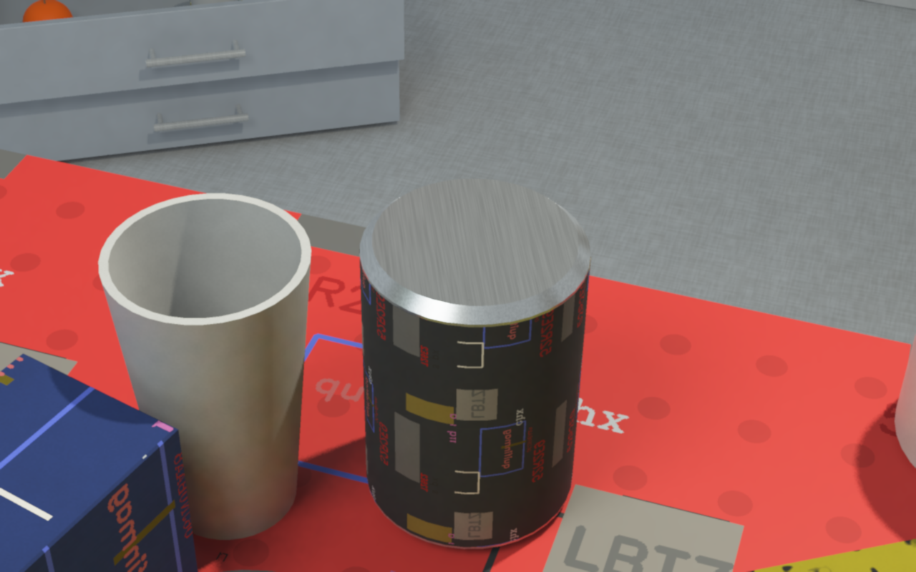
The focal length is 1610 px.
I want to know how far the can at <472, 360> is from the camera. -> 49.7 cm
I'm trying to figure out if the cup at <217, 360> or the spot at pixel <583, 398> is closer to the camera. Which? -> The cup at <217, 360>
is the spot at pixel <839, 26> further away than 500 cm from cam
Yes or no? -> No
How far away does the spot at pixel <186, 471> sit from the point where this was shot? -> 53.6 cm
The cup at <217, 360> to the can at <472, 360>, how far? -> 7.8 cm
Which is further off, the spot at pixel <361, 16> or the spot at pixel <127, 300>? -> The spot at pixel <361, 16>
